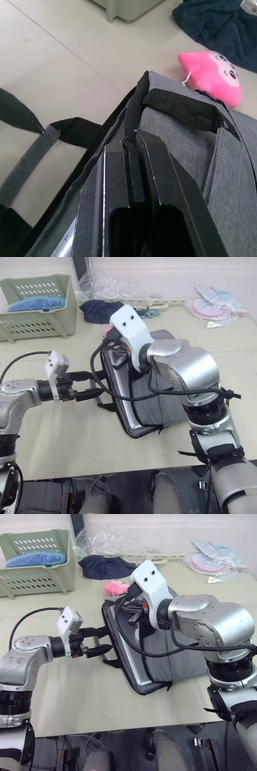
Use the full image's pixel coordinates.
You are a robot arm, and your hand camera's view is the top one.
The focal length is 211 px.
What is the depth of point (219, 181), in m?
0.102
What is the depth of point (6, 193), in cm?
20.8
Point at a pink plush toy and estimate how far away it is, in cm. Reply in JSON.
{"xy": [209, 78], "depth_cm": 27.9}
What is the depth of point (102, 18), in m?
0.395
